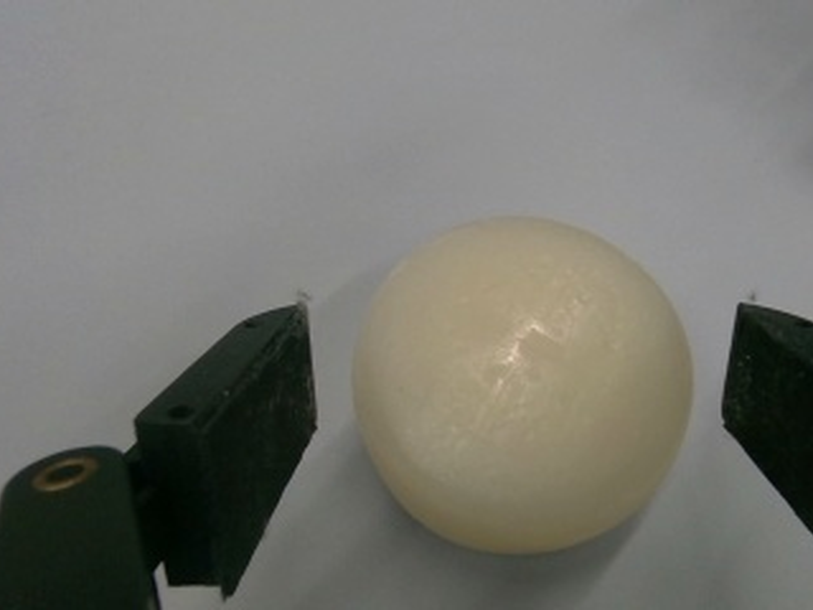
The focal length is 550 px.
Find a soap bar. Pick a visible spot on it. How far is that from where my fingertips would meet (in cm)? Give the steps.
Where the fingertips would meet: pixel (512, 336), depth: about 11.2 cm
Soap bar: pixel (524, 354), depth: about 9.7 cm
Ahead = object depth - fingertip depth = 9.7 - 11.2 = -1.5 cm
Right of the fingertips: about 0.1 cm
Down from the fingertips: about 0.2 cm
Total distance = sqrt(ahead^2 + right^2 + down^2) = sqrt((-1.5)^2 + 0.1^2 + 0.2^2) = 1.5 cm
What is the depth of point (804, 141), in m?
0.18
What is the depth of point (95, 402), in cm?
12.8
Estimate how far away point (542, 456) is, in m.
0.09
